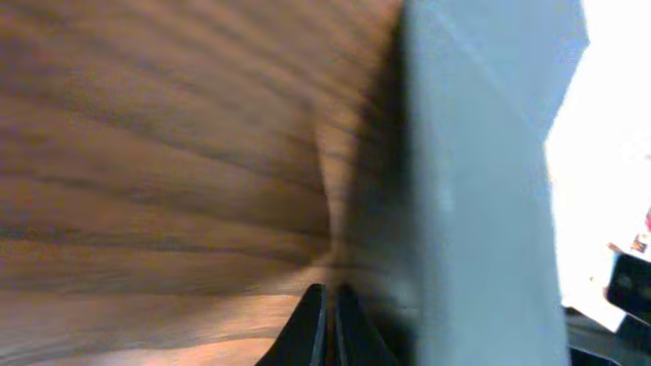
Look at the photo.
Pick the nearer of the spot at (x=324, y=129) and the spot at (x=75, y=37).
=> The spot at (x=75, y=37), it seems.
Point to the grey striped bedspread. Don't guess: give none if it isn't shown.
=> none
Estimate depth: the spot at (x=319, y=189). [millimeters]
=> Roughly 103 millimeters.
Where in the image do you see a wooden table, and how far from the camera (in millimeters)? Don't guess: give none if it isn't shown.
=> (x=152, y=151), 66 millimeters
